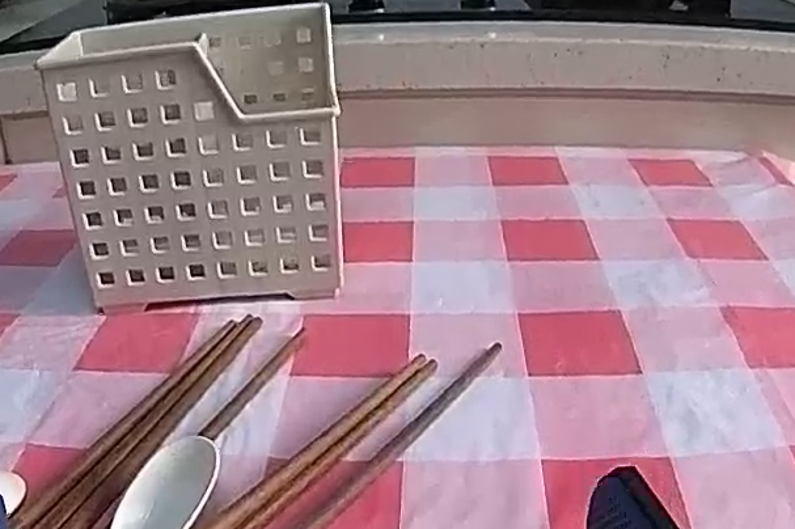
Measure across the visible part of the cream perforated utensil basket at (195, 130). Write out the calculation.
True size: about 14.3 cm
Opposite edges: (63, 171), (337, 148)
Size in pixels = sqrt((337 - 63)^2 + (171 - 148)^2) = 275 px
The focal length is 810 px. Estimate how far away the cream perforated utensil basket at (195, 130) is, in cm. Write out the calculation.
Depth = focal length * true size / size in pixels = 810 * 14.3 / 275 = 42.1 cm
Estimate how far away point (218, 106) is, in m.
0.39
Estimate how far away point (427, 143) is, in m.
0.64
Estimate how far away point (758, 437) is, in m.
0.31
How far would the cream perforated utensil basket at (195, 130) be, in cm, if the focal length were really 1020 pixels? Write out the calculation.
Depth = focal length * true size / size in pixels = 1020 * 14.3 / 275 = 53.0 cm
